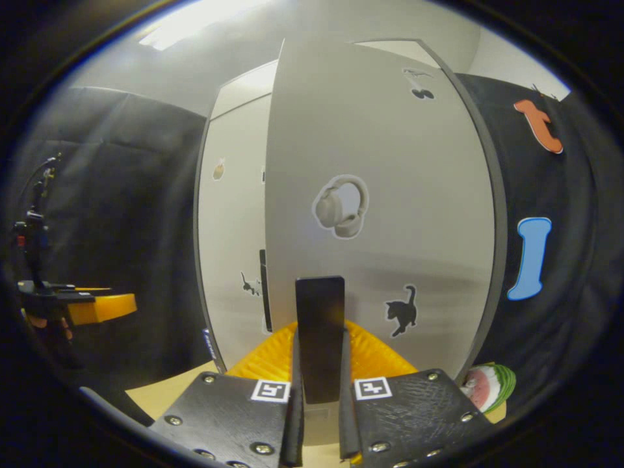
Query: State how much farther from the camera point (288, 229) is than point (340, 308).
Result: 0.035 m
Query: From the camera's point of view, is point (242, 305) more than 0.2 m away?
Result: yep
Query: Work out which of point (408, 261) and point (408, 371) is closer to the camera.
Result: point (408, 371)
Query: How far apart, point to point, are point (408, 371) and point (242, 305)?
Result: 0.338 m
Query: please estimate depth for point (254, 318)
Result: 0.343 m
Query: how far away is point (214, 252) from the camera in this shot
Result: 0.378 m
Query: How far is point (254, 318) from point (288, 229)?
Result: 0.272 m
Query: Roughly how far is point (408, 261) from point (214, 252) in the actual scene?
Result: 0.349 m
